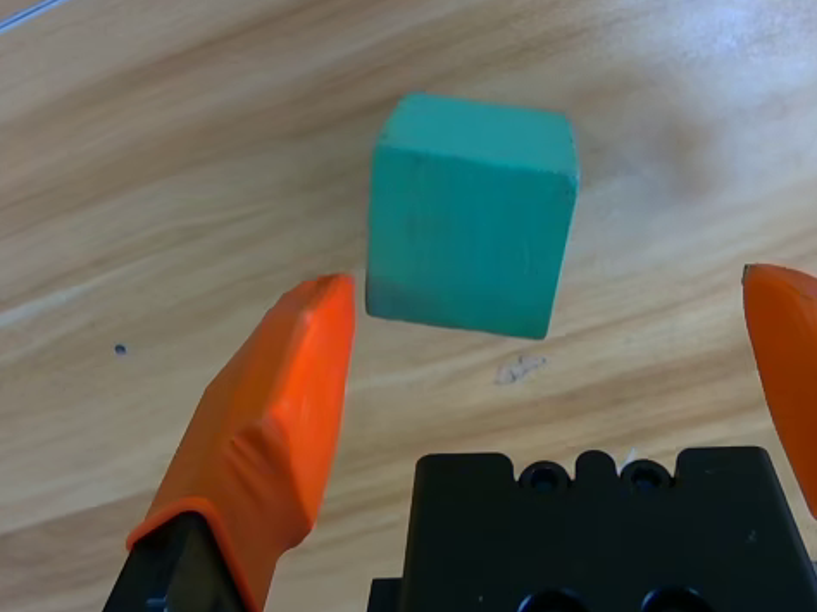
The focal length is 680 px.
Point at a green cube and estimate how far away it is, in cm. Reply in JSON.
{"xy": [473, 180], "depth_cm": 13.3}
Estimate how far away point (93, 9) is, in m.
0.159
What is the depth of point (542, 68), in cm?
16.2
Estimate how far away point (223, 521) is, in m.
0.085
